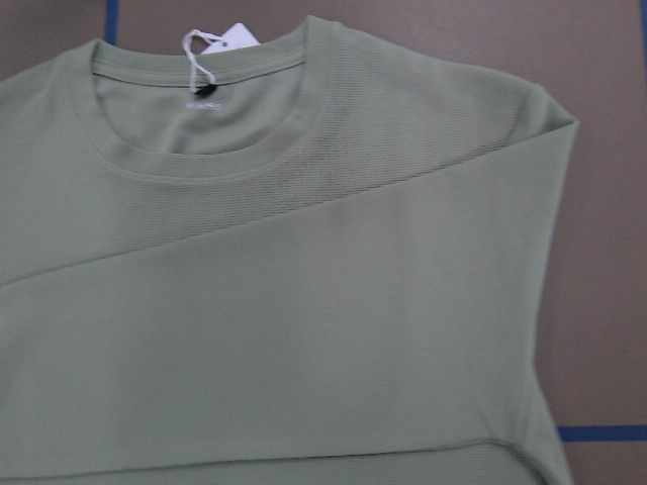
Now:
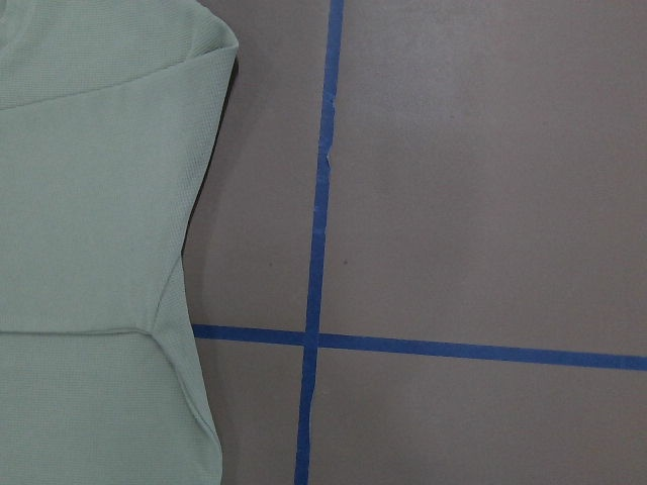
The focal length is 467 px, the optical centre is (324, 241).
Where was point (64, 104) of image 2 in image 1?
[375, 195]
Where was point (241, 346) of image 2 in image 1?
[607, 448]
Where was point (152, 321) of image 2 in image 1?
[515, 430]
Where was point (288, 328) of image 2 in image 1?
out of view
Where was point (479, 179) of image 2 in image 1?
out of view
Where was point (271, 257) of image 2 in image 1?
[627, 346]
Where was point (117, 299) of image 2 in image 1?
[465, 406]
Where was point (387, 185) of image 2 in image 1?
out of view
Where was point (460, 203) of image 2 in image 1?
out of view
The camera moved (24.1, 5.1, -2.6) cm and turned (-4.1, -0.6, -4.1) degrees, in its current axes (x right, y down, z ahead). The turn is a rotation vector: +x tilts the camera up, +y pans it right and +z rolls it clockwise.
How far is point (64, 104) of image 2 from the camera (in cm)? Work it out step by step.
Match in image 1: (375, 195)
Lens distortion: small
Without the rotation = (375, 195) rotated by (4.1, 0.6, 4.1) degrees = (385, 165)
Shift in x = 385 - 64 = 321 px
Pixels from centre = 385 - 324 = 61 px
Depth = (focal length · move right - pixels from centre · move ahead) / shift = (467 · 24.1 - 61 · (-2.6)) / 321 = (11254.7 - (-158.6)) / 321 = 11413.3 / 321 = 35.6 cm
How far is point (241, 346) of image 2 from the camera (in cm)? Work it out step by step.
Match in image 1: (607, 448)
Lens distortion: small
Without the rotation = (607, 448) rotated by (4.1, 0.6, 4.1) degrees = (591, 429)
Shift in x = 591 - 241 = 350 px
Pixels from centre = 591 - 324 = 267 px
Depth = (focal length · move right - pixels from centre · move ahead) / shift = (467 · 24.1 - 267 · (-2.6)) / 350 = (11254.7 - (-694.2)) / 350 = 11948.9 / 350 = 34.1 cm
